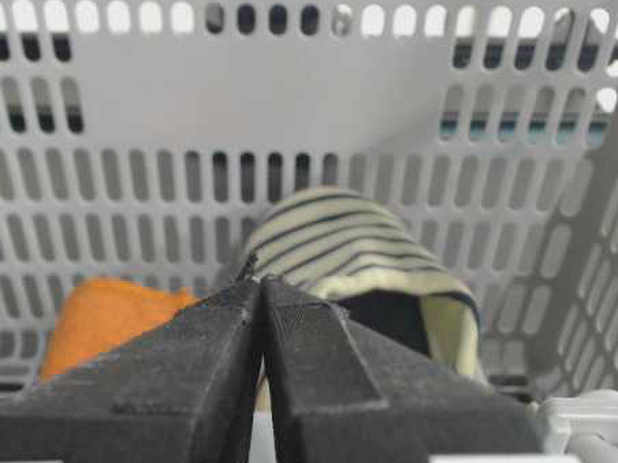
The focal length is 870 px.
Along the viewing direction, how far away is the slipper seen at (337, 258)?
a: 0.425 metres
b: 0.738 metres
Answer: a
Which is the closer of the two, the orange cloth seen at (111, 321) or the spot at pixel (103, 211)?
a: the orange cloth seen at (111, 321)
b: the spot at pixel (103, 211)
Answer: a
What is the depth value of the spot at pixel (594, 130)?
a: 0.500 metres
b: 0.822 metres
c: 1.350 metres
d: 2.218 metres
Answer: a
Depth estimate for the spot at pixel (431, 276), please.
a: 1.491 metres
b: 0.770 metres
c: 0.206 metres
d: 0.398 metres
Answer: d
